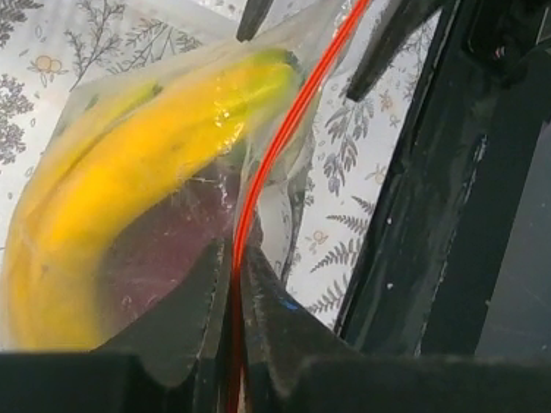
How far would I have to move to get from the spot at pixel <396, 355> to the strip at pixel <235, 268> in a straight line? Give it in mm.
approximately 370 mm
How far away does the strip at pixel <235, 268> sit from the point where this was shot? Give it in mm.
approximately 123 mm
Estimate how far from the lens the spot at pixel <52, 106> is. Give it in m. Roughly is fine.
approximately 0.37 m
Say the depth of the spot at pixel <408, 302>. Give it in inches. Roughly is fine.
approximately 19 in
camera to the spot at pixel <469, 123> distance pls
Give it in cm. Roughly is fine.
approximately 51 cm
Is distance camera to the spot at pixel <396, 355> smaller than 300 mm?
nope
